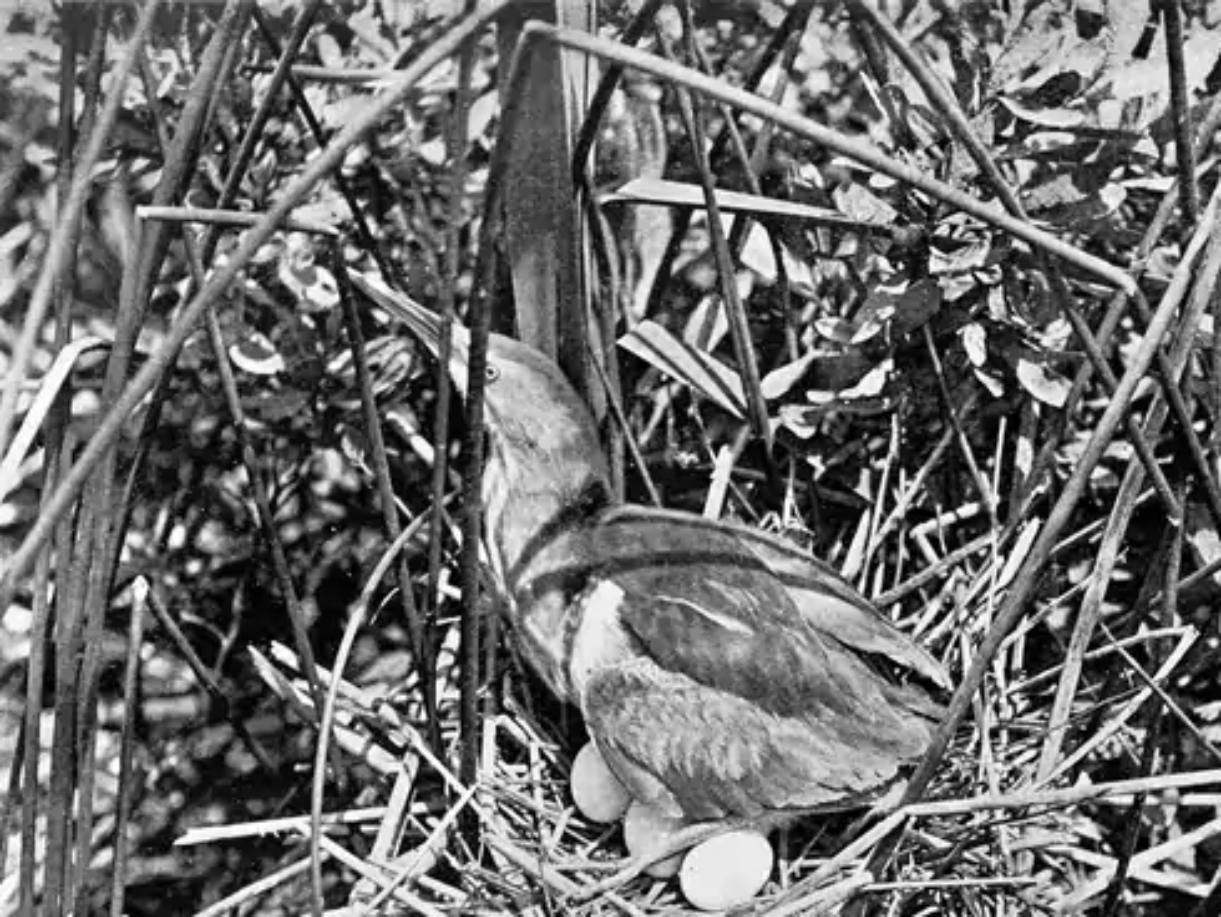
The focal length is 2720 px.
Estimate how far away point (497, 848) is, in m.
0.892
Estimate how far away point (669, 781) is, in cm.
90.4
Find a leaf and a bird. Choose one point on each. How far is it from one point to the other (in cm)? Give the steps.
Leaf: at (686, 365), depth ≈ 97.7 cm
Bird: at (681, 619), depth ≈ 91.8 cm
Offset in the image plane ≈ 9.0 cm
Depth offset = 97.7 - 91.8 = 5.9 cm
Total distance = √(offset in the image plane² + depth offset²) = √(9.0² + 5.9²) = 10.8 cm
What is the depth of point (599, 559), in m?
0.946
